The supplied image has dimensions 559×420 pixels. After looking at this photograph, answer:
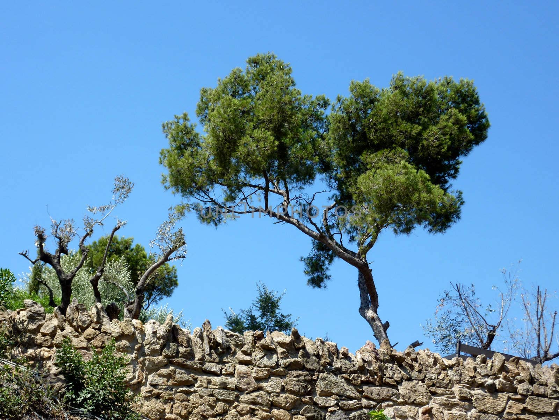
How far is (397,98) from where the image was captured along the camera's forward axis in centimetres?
1261

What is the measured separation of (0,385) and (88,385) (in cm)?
90

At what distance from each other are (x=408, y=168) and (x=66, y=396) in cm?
767

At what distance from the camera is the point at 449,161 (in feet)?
43.2

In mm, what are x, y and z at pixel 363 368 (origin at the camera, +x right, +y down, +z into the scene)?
(1115, 2098, 7445)

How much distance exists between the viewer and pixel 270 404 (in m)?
6.92

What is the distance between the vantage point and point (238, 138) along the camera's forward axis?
12.1 metres

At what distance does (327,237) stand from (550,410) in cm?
547

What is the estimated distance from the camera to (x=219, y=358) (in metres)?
6.93

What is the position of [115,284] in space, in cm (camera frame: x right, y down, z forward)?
(-354, 161, 1213)

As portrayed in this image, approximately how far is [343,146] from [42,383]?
8649 millimetres

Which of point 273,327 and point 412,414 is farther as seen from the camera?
point 273,327

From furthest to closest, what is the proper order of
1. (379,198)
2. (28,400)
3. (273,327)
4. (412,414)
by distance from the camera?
(273,327), (379,198), (412,414), (28,400)

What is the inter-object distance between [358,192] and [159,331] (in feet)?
21.9

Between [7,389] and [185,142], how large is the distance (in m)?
8.44

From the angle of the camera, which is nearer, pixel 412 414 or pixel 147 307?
pixel 412 414

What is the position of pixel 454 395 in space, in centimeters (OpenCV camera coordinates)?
(239, 253, 767)

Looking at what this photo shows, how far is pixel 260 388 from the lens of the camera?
6922mm

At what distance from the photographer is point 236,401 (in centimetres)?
684

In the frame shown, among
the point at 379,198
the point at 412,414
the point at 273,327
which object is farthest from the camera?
the point at 273,327

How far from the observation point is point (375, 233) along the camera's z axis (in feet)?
38.6

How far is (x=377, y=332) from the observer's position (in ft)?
37.6

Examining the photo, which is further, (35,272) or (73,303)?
(35,272)
